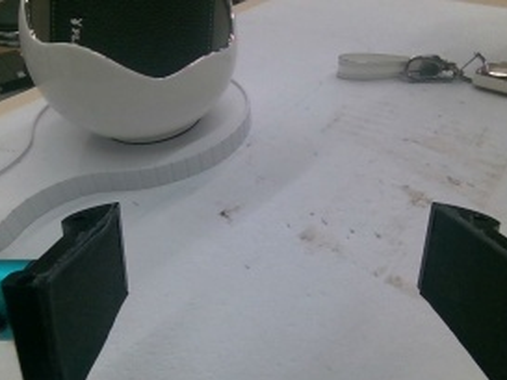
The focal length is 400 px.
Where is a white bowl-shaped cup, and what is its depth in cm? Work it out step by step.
Position in the image: (134, 106)
Opposite edges: (26, 62), (220, 94)
Span in the image = √((220 - 26)² + (94 - 62)²) = 197 px
Actual span ≈ 11.8 cm
Distance from the camera = focal length × actual span / span in the image = 400 × 11.8 / 197 = 24.0 cm
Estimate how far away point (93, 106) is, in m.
0.24
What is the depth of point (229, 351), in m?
0.18
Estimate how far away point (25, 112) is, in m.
0.35
